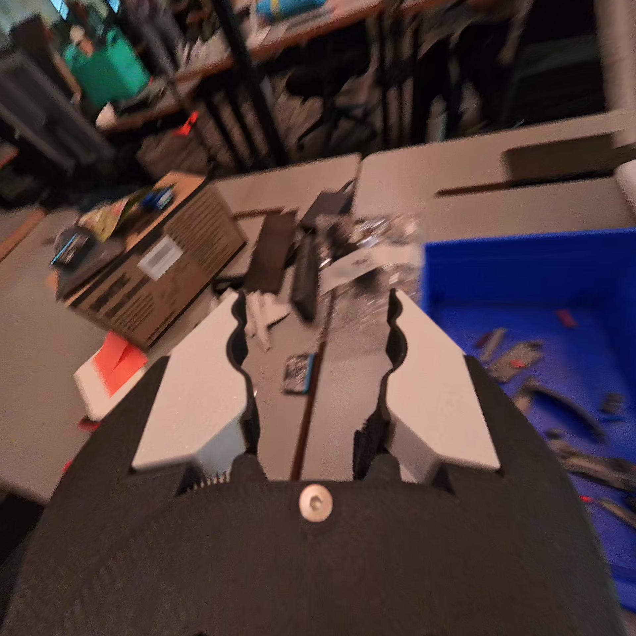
### Next, the distance between point x=109, y=472 and point x=418, y=49.
[A] 2149 mm [B] 1124 mm
[A]

### What's the z-distance of point x=109, y=472 from the camera?
[A] 150 mm [B] 58 mm [C] 93 mm
[B]

### Depth of point x=262, y=94 from the viewer?
[A] 650 mm [B] 343 mm [C] 1230 mm [D] 181 mm
[A]

